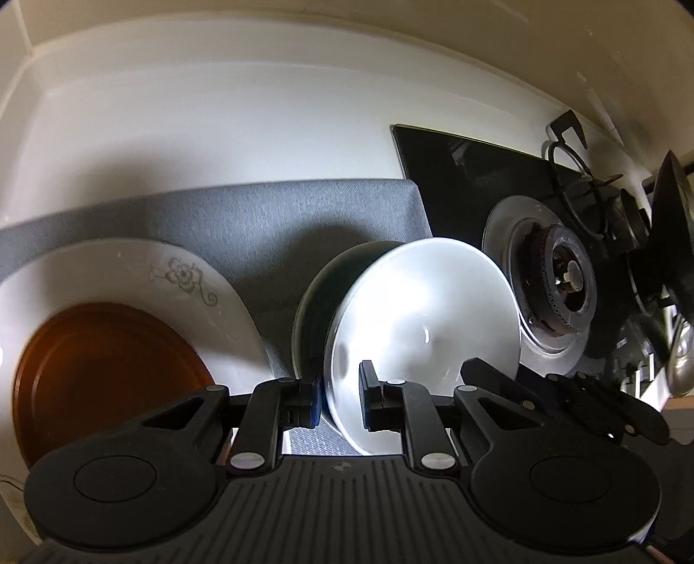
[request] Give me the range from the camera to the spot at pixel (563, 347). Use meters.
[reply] Approximately 0.295 m.
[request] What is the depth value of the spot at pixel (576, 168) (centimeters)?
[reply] It's about 42.3 cm away.
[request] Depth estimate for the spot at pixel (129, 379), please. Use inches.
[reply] It's 6.1 in away.
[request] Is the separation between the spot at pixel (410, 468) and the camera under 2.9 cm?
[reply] No.
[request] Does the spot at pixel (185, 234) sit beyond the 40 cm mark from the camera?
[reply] No.
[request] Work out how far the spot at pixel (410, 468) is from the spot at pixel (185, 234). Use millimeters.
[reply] The distance is about 193 mm.
